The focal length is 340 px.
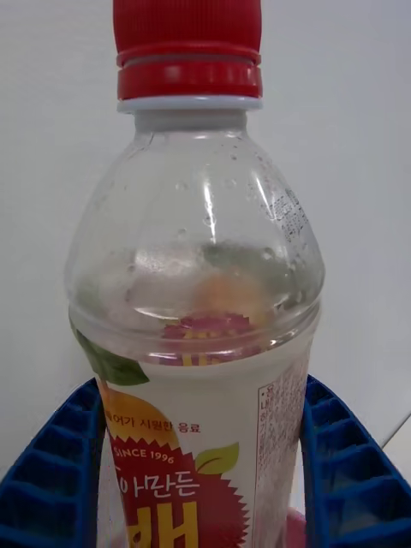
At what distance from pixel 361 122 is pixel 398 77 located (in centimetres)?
5.3

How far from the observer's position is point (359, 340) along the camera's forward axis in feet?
1.223

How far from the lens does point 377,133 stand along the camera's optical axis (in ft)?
0.926

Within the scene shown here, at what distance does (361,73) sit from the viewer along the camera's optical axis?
256 mm

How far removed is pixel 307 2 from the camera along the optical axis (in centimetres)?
21.6

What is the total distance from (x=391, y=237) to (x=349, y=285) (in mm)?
70

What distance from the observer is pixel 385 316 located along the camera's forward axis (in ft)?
1.274

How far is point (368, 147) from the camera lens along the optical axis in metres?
0.282

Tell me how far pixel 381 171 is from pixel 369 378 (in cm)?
25.2

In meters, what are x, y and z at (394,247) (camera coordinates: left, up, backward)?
(-0.201, 0.030, -0.353)

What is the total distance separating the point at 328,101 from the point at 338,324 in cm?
20.8

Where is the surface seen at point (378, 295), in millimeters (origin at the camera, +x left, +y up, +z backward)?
(-191, -22, -365)

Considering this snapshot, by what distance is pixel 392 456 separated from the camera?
0.498 meters

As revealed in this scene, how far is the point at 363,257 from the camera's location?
12.93 inches

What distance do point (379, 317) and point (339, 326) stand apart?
0.070 m

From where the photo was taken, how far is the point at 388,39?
25.9cm

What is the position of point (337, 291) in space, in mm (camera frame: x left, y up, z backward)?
(-130, -15, -326)

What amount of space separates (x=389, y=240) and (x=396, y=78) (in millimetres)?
147
